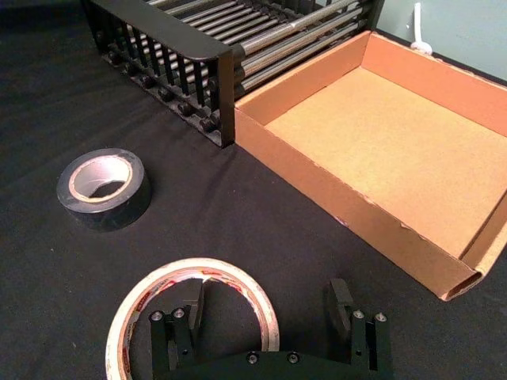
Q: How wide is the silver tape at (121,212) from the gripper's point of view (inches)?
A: approximately 2.2 in
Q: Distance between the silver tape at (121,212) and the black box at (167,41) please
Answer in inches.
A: approximately 4.8 in
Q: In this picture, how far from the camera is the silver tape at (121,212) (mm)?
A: approximately 210 mm
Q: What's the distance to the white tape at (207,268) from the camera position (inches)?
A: approximately 7.7 in
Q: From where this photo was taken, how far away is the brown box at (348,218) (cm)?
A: approximately 21.7 cm
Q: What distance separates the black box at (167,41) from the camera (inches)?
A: approximately 8.4 in
